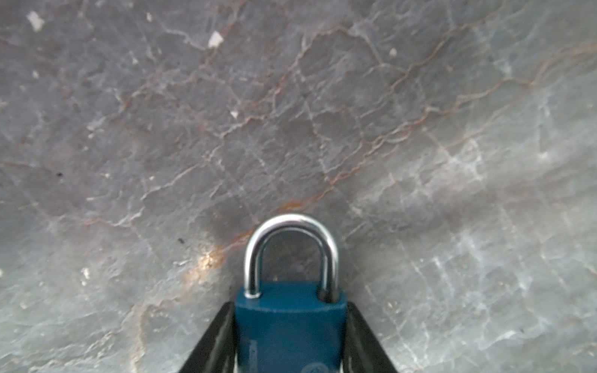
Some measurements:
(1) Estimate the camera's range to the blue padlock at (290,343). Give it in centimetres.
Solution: 8.4 centimetres
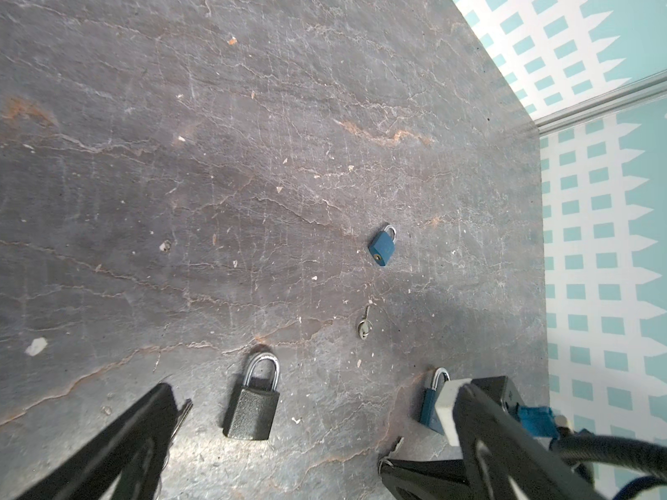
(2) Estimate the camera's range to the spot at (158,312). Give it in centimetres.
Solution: 16.3 centimetres
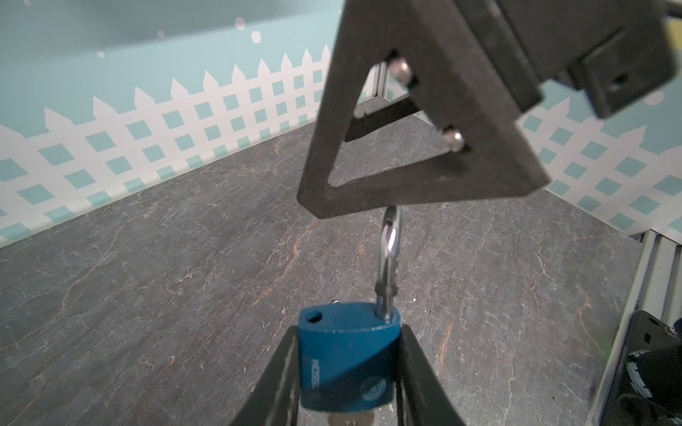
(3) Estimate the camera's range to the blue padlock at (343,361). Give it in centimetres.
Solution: 8.4 centimetres
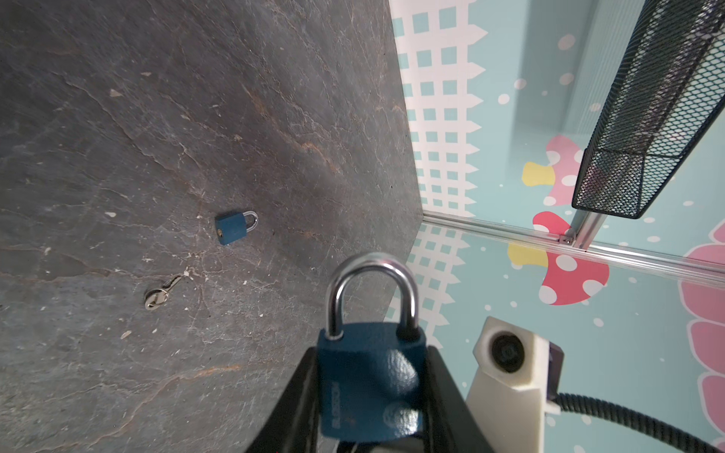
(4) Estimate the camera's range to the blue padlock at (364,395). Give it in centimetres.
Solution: 8.4 centimetres
